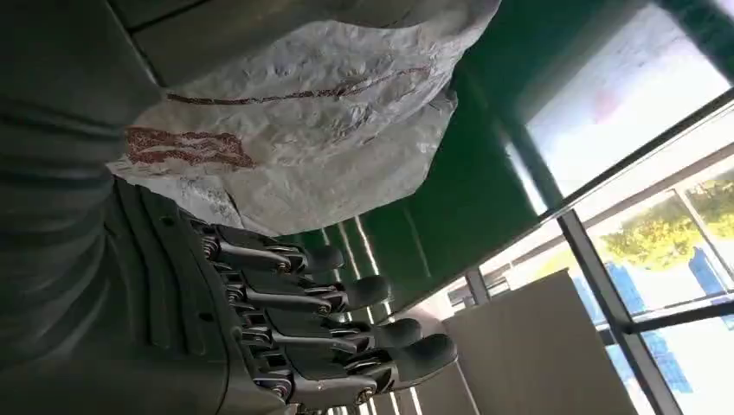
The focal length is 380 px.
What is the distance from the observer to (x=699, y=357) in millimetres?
2263

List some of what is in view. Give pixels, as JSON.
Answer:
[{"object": "parcel", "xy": [312, 121]}]

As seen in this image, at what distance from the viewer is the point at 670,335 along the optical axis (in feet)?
7.774
